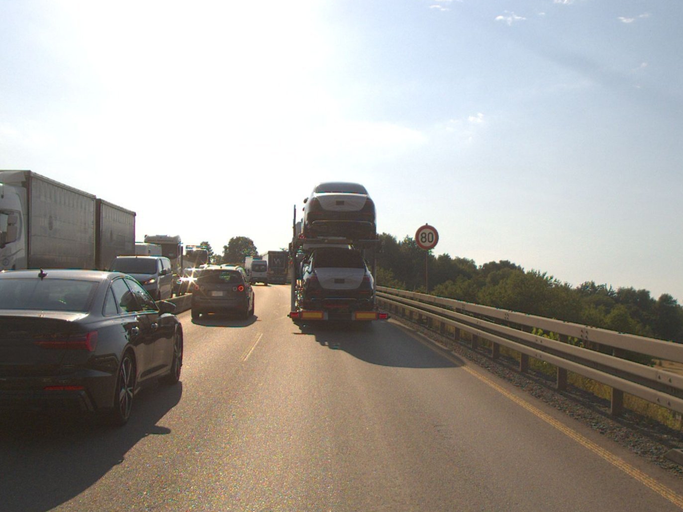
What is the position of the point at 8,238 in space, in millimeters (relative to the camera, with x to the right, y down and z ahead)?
(-8663, -428, 20981)

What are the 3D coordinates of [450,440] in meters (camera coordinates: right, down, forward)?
(1.01, 1.63, 7.44)

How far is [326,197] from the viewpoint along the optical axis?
20023 mm

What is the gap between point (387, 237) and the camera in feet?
70.1

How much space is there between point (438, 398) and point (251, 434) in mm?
3097

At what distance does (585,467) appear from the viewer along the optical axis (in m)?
6.34

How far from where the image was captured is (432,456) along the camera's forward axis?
659 cm

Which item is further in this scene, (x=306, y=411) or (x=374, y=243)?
(x=374, y=243)

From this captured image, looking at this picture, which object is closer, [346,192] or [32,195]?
[346,192]

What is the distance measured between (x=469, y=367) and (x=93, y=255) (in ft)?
68.0

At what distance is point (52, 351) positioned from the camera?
6.24 meters

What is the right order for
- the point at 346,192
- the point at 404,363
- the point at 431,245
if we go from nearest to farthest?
the point at 404,363 → the point at 346,192 → the point at 431,245

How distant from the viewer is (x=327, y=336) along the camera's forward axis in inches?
738

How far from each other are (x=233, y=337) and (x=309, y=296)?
282 cm

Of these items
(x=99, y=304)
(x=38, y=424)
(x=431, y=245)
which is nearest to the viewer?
(x=38, y=424)

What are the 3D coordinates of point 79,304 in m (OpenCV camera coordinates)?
(-2.27, 0.40, 6.98)

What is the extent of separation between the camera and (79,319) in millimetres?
6723

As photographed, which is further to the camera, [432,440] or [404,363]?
[404,363]

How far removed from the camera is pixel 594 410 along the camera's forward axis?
9136mm

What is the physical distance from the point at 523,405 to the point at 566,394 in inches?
53.6

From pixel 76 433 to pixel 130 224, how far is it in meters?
32.0

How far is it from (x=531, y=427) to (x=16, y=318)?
4.87 metres

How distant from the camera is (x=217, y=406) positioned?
9034 millimetres
